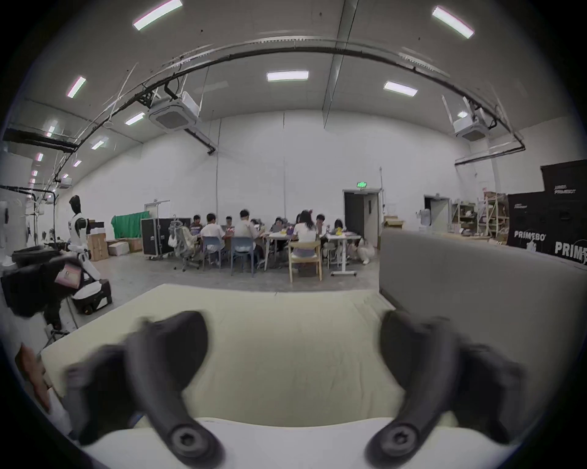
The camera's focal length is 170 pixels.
(1) Tell me the distance from the camera to pixel x=211, y=254.
A) 4.5 feet B) 13.2 feet C) 7.7 feet D) 22.4 feet
Solution: B
(2) Need depth of pixel x=297, y=111 from the camera.
A) 8.6 feet B) 18.6 feet C) 40.2 feet
Solution: B
(3) What margin of depth does pixel x=354, y=257 have over pixel x=211, y=304?
A) 7.2 feet B) 3.1 feet C) 10.8 feet D) 4.7 feet
Solution: C
(4) I'm wondering how far pixel x=297, y=111 is from pixel x=160, y=163.
A) 20.8 feet B) 88.6 feet C) 43.0 feet D) 182.8 feet
Solution: A
